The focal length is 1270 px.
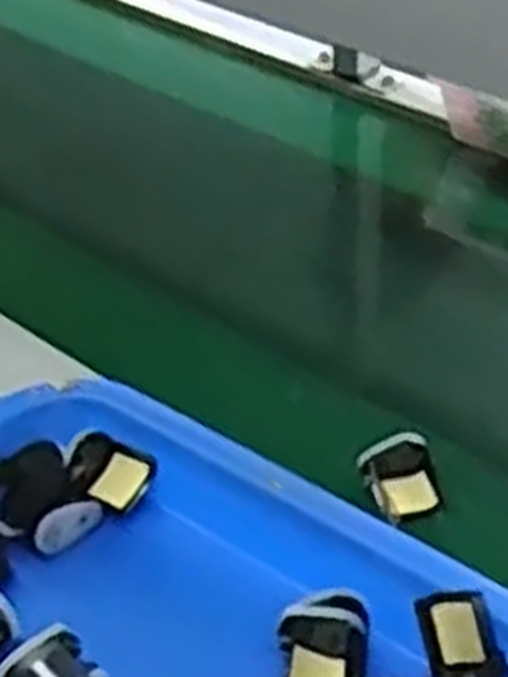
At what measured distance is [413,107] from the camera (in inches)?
40.89

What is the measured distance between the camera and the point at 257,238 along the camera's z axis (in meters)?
1.151

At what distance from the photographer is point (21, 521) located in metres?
0.600

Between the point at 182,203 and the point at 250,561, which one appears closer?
the point at 250,561

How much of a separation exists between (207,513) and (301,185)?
0.545 meters

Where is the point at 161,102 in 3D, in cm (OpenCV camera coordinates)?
(-7.5, -19.4, 105.0)

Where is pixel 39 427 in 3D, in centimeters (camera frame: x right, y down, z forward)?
(-10.6, 4.4, 64.5)

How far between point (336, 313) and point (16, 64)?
381 millimetres

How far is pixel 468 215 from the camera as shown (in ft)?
3.243

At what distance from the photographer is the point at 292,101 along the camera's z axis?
3.820 feet

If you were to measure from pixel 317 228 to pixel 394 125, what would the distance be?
0.135 meters

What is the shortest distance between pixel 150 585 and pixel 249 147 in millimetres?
559

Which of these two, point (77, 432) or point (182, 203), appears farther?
point (182, 203)

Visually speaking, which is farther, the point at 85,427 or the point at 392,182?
the point at 392,182

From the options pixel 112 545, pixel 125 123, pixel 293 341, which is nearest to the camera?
pixel 112 545

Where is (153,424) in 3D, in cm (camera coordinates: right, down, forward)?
(-5.0, 4.4, 65.5)

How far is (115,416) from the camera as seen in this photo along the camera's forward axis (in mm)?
652

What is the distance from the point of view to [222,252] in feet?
3.747

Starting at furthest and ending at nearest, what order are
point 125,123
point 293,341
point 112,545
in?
point 293,341
point 125,123
point 112,545

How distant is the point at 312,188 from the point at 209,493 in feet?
1.785

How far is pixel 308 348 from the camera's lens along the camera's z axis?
118.8 centimetres

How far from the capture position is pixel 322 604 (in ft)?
1.794

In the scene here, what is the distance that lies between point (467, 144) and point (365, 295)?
0.770 feet
